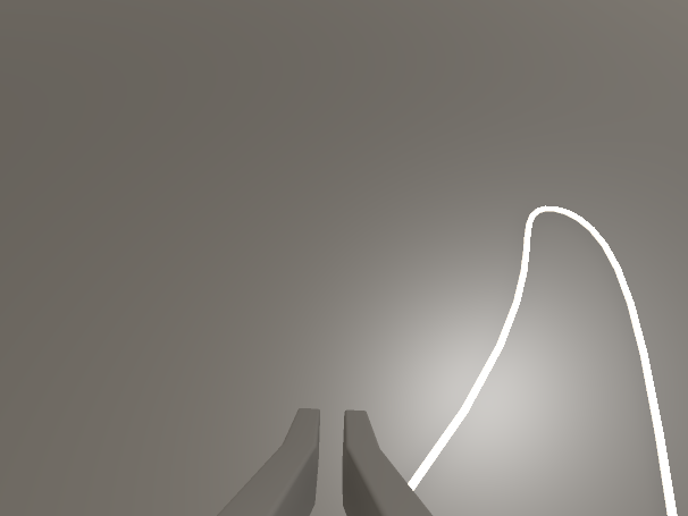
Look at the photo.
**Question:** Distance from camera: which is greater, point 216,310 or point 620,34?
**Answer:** Point 620,34.

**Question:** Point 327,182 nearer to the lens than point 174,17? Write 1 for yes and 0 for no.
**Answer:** 1

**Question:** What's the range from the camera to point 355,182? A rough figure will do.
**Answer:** About 29 centimeters.

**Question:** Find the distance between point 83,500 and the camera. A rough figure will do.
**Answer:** About 17 centimeters.

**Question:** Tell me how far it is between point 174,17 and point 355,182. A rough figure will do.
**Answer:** About 23 centimeters.

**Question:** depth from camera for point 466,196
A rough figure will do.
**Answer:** About 29 centimeters.

